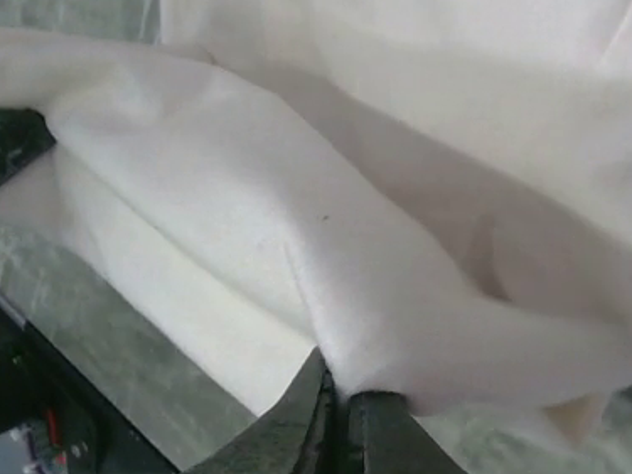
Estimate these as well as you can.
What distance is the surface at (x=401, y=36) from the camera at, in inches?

8.9 inches.

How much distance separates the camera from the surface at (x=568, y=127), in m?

0.191 meters.

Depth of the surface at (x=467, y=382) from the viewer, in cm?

13.4 centimeters.

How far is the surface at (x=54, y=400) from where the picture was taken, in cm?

53.6 centimeters.

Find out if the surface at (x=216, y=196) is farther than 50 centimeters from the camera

No.

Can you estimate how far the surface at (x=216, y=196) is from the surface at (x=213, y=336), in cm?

4.1 centimeters.

